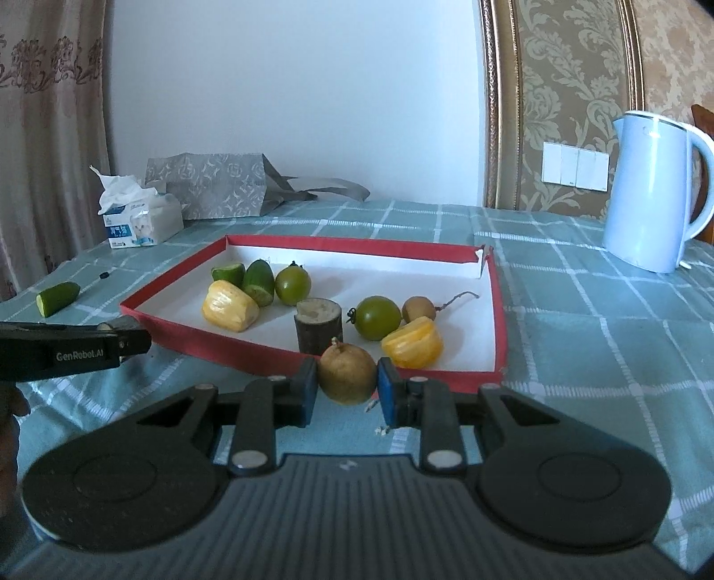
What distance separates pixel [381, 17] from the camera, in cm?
That's 61.5 centimetres.

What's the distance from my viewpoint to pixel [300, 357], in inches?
The camera is 7.6 inches from pixel [300, 357].

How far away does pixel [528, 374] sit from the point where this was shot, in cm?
20.7 centimetres or so.

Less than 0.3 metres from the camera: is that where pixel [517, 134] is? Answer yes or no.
no

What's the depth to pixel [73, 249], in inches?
The depth is 34.7 inches.

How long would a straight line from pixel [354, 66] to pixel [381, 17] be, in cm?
My estimate is 15.4 centimetres.

